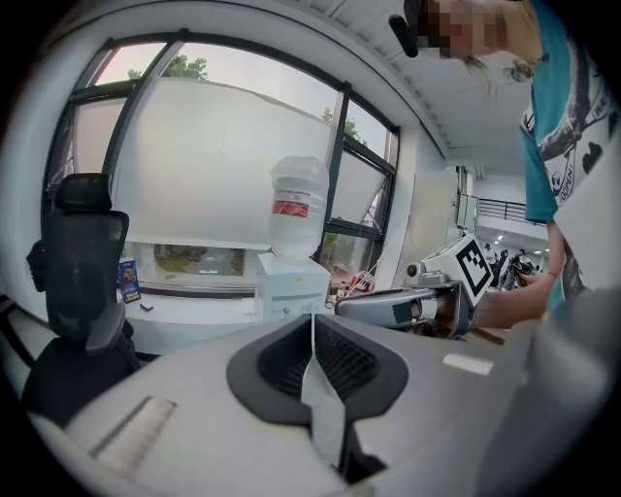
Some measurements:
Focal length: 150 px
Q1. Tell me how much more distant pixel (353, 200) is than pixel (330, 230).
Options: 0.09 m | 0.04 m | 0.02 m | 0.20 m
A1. 0.20 m

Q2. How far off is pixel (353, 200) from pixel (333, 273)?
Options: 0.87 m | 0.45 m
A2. 0.87 m

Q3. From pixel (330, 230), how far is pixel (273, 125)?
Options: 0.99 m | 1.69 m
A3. 0.99 m

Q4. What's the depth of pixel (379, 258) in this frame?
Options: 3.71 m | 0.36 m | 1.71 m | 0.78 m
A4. 1.71 m

